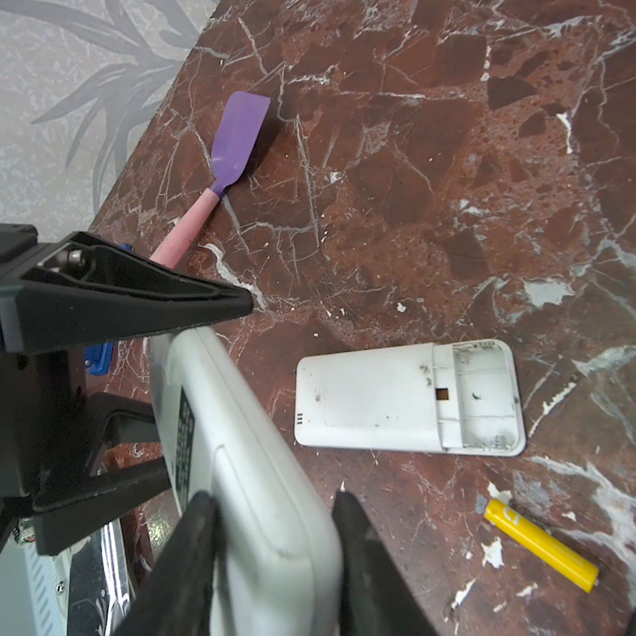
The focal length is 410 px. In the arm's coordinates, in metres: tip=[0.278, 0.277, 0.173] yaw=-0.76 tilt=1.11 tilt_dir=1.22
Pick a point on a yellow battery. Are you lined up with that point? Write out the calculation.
Yellow battery: pixel (506, 519)
Going straight down, the gripper lands at: (464, 508)
Offset right in the picture ≈ 0.020 m
Offset up in the picture ≈ -0.005 m
Picture right, in the arm's axes = (cos(yaw), sin(yaw)) = (cos(-0.76), sin(-0.76)) = (0.725, -0.689)
Picture up, in the arm's axes = (-sin(yaw), cos(yaw)) = (0.689, 0.725)
Move = offset right · picture right + offset up · picture up = 0.020 · (0.725, -0.689) + (-0.005) · (0.689, 0.725) = (0.011, -0.017) m
Goal = tip + move = (0.278, 0.277) + (0.011, -0.017) = (0.289, 0.260) m
Length of the move = √(0.011² + (-0.017)²) = 0.02025 m
Lined up (within 0.02 m)? 0.02025 ≥ 0.02, so no
